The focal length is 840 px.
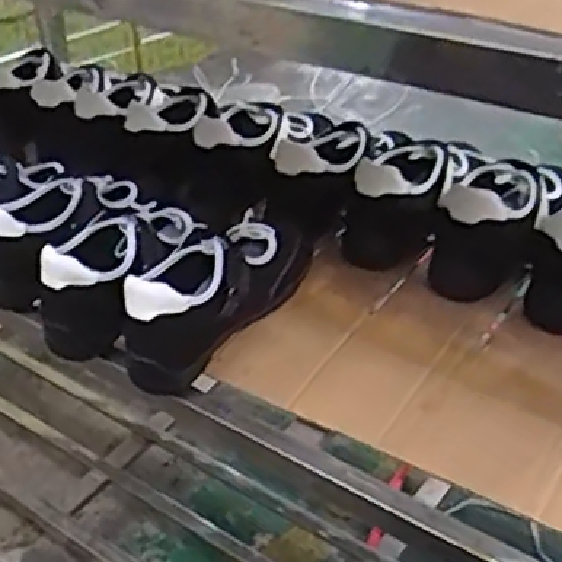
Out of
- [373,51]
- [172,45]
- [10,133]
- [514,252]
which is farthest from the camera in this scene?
[172,45]

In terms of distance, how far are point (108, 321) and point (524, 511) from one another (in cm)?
40.3

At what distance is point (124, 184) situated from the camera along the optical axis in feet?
3.011

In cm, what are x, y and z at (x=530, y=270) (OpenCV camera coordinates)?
(24.1, -1.0, 84.4)

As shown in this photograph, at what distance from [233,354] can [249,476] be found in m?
0.428

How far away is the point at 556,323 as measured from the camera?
822 millimetres

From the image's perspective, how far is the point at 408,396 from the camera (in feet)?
2.407

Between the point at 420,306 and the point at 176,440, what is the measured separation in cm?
51.3

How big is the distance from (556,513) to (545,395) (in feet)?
0.389

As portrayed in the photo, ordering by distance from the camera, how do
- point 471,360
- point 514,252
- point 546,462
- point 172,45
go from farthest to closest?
1. point 172,45
2. point 514,252
3. point 471,360
4. point 546,462

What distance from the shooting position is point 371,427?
70.3 centimetres

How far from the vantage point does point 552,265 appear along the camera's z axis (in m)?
0.827

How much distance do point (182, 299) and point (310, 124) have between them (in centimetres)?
43.2

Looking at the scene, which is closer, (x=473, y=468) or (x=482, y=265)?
(x=473, y=468)

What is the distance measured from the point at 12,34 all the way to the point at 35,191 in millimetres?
1651

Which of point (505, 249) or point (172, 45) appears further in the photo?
point (172, 45)

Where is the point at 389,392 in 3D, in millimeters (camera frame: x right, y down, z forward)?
(93, 97, 742)

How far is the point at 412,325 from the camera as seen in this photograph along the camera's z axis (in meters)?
0.804

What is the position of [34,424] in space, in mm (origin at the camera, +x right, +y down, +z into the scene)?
(-370, 215, 1237)

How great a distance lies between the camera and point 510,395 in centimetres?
71.4

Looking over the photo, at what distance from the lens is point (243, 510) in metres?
1.225

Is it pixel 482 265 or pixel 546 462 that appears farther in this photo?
pixel 482 265

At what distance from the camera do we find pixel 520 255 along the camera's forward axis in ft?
2.782
